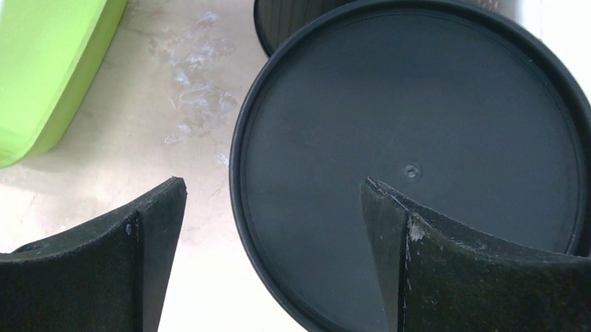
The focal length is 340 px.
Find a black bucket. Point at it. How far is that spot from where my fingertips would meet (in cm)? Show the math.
Where the fingertips would meet: pixel (272, 184), depth: about 15.0 cm
Black bucket: pixel (412, 94), depth: about 22.7 cm
Forward = object depth - fingertip depth = 22.7 - 15.0 = 7.7 cm
Right of the fingertips: about 9.3 cm
Down from the fingertips: about -5.2 cm
Straight-line distance = sqrt(forward^2 + right^2 + down^2) = sqrt(7.7^2 + 9.3^2 + (-5.2)^2) = 13.1 cm
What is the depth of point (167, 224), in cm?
12.4
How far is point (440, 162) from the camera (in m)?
0.22
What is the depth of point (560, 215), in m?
0.22
